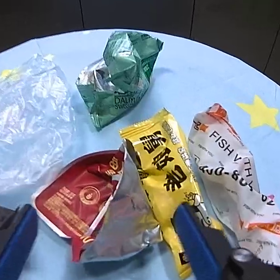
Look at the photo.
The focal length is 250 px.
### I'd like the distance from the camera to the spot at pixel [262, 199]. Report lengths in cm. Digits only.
14

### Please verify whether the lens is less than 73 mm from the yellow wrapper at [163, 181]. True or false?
False

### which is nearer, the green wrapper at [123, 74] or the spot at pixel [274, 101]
green wrapper at [123, 74]

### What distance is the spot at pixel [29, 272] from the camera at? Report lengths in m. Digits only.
0.14

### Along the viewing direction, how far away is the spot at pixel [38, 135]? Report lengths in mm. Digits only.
177

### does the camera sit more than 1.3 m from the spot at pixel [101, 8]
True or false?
False

